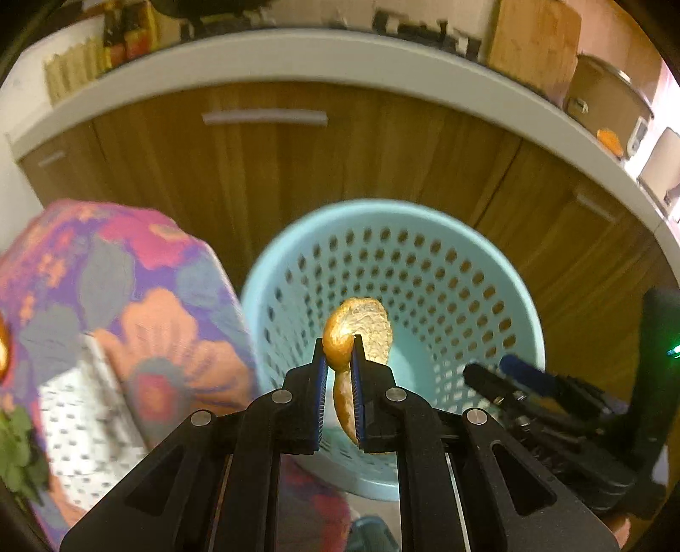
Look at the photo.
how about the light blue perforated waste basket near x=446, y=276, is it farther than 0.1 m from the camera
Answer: Yes.
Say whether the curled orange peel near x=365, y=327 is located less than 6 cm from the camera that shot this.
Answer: No.
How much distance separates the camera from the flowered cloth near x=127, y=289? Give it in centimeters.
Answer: Looks like 10.9 cm.
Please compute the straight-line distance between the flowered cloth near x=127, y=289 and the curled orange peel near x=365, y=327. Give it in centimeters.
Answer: Somewhere around 13.2 cm.
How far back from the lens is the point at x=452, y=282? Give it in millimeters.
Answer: Depth: 298 mm.
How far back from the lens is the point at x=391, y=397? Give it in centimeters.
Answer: It's about 7.5 cm away.
